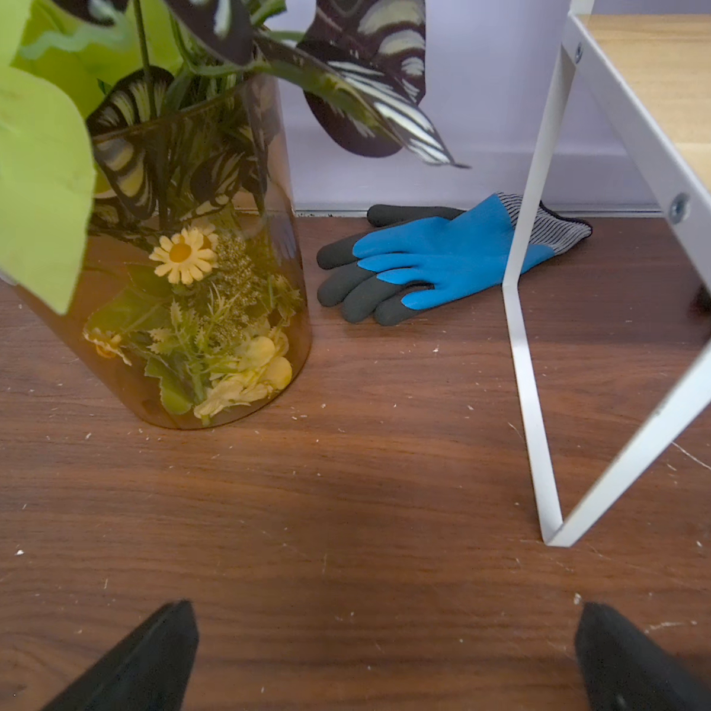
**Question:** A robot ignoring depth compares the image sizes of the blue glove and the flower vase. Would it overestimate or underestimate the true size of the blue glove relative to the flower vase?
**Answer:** underestimate

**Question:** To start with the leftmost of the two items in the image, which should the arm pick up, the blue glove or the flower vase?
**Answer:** the flower vase

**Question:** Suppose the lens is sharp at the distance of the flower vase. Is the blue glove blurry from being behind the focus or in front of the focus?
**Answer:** behind the focus

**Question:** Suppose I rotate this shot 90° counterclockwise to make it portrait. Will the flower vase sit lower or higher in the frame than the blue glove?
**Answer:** lower

